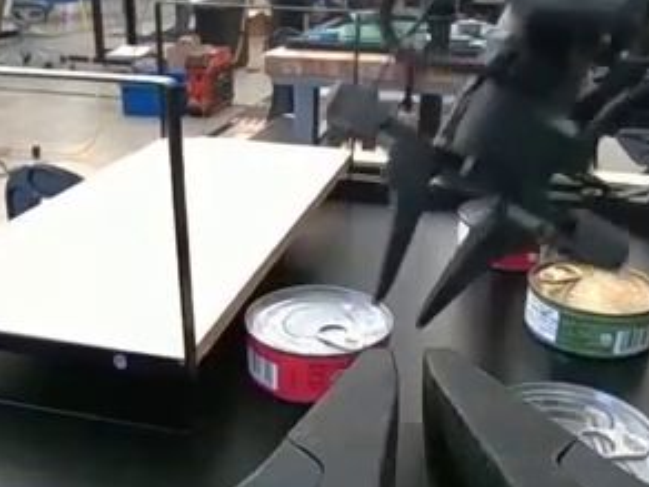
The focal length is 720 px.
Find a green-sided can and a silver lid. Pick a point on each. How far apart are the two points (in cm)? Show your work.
Green-sided can: at (594, 307), depth ~ 43.9 cm
Silver lid: at (316, 321), depth ~ 40.9 cm
Difference across the image ~ 16.8 cm
Depth difference = 43.9 - 40.9 = 3.0 cm
Straight-line distance = sqrt(difference across the image**2 + depth difference**2) = sqrt(16.8**2 + 3.0**2) = 17.1 cm
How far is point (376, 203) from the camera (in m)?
0.693
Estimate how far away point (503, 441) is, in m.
0.074
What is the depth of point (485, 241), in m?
0.382
